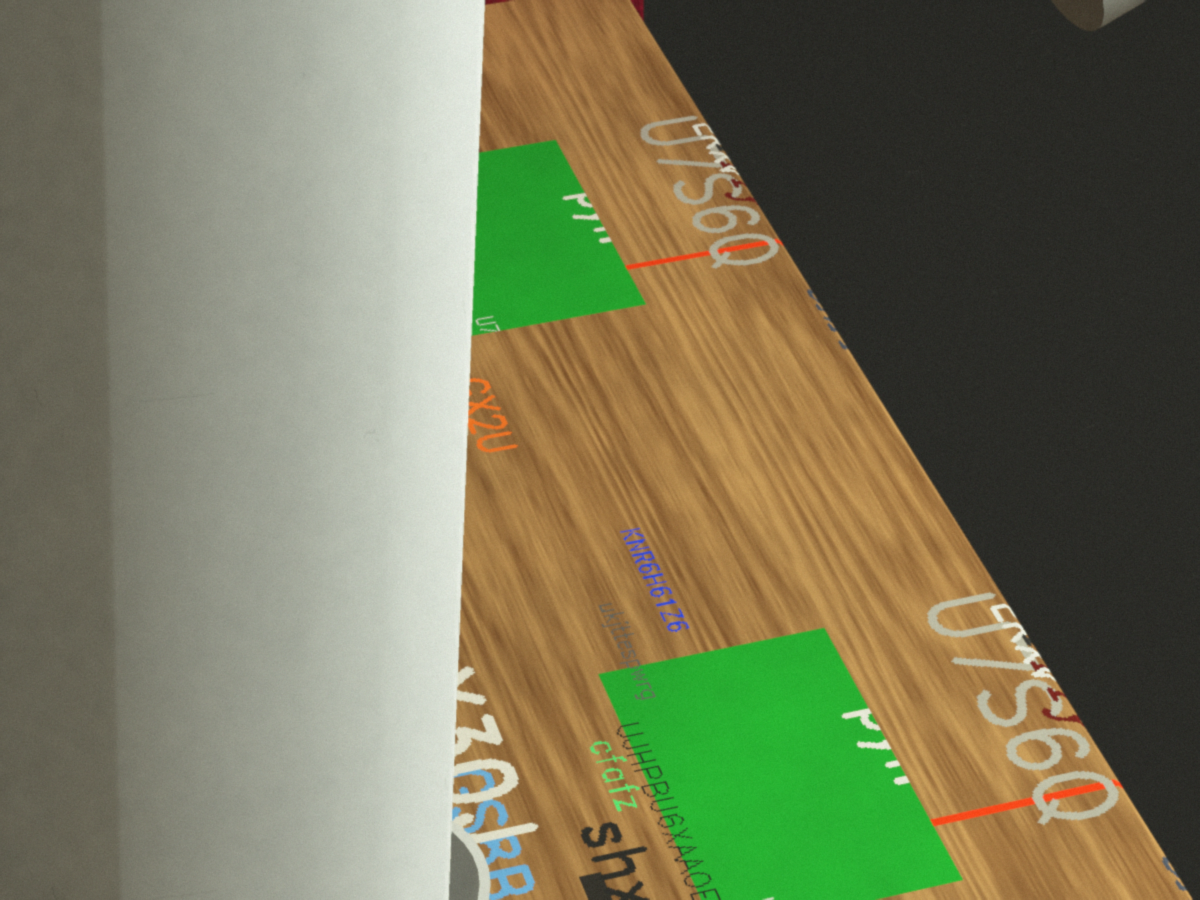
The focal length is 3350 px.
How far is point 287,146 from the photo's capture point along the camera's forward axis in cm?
38.4

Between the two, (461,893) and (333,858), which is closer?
(333,858)

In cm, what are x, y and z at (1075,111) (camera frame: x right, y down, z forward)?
(45.8, -32.6, 321.9)

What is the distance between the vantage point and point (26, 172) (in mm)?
383

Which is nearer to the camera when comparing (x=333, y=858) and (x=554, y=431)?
(x=333, y=858)

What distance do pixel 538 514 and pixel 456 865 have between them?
0.268 m

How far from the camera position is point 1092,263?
9.864 ft

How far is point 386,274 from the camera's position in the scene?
40.2 cm

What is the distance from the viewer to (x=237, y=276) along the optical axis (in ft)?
1.280

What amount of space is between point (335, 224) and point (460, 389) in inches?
1.65

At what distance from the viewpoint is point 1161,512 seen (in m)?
2.712

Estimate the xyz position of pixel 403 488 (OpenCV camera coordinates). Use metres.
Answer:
(-0.025, 0.005, 0.422)

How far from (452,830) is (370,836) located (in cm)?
49.6

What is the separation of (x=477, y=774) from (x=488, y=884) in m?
0.162

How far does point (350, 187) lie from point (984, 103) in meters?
2.885

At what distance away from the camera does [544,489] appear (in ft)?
3.944

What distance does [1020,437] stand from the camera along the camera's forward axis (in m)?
2.798

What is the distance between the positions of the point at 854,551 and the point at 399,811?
2.399ft

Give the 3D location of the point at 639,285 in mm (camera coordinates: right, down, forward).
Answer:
(15, -64, 1307)

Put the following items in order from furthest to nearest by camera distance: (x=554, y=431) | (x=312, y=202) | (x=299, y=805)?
1. (x=554, y=431)
2. (x=299, y=805)
3. (x=312, y=202)

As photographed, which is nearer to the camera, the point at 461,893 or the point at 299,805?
the point at 299,805

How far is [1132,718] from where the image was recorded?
2.511m

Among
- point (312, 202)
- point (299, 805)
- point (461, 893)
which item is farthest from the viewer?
point (461, 893)
